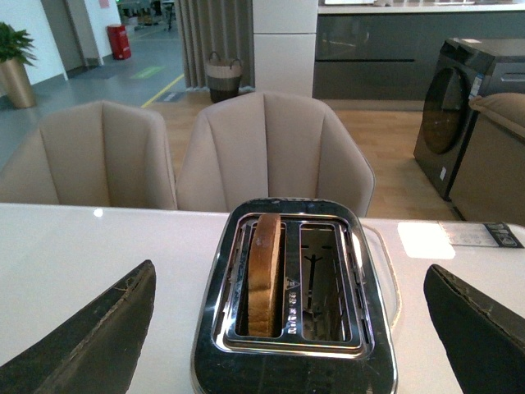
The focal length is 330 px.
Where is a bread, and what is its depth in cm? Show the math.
Pixel: (264, 272)
Edges: (247, 273), (278, 276)
Size in pixels = sqrt((278 - 247)^2 + (276 - 273)^2) = 31 px
Actual size: about 2.7 cm
Depth = focal length * actual size / size in pixels = 330 * 2.7 / 31 = 28.7 cm
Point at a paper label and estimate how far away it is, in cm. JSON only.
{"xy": [484, 235], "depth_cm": 63.6}
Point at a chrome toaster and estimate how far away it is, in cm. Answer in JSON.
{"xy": [294, 296], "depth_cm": 27.6}
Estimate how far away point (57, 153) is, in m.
0.843
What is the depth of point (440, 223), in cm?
67.1
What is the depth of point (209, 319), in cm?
25.9
